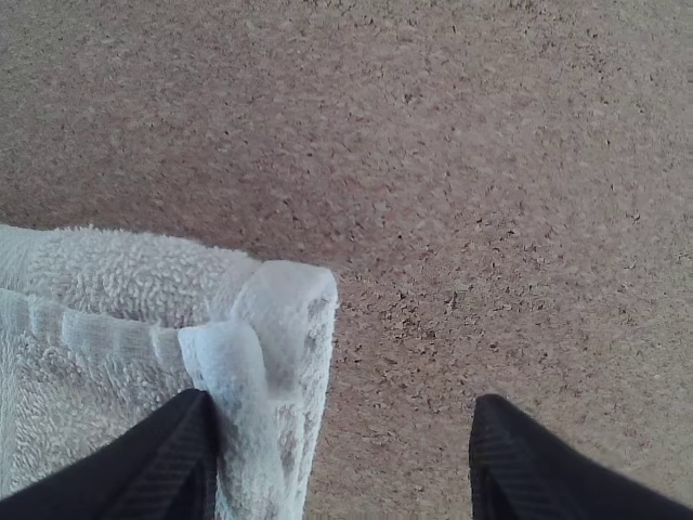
From the camera's viewpoint, the closer of the spot at pixel (291,131) and the spot at pixel (116,464) is the spot at pixel (116,464).
Comparing the spot at pixel (651,247) and the spot at pixel (181,459), the smaller distance from the camera belongs to the spot at pixel (181,459).
From where the picture was taken, the spot at pixel (469,48) is about 12.5 centimetres away.
By my estimate, the spot at pixel (70,280) is 10.4 centimetres from the camera.
The spot at pixel (651,247) lies at a distance from the spot at pixel (640,80) of about 4.1 centimetres.
In camera coordinates, the spot at pixel (640,80) has a depth of 12.4 centimetres.
The segment joining the spot at pixel (116,464) and the spot at pixel (469,48) has a length of 11.2 centimetres.
